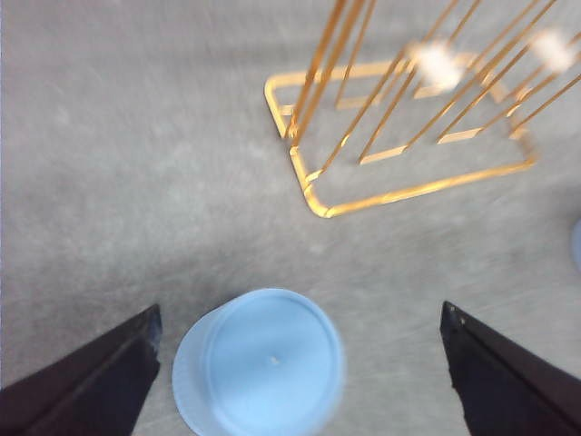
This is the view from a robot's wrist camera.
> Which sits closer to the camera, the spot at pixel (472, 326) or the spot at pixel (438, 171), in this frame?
the spot at pixel (472, 326)
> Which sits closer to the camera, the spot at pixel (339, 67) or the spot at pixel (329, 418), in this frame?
the spot at pixel (329, 418)
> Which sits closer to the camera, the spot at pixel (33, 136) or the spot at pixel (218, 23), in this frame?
the spot at pixel (33, 136)
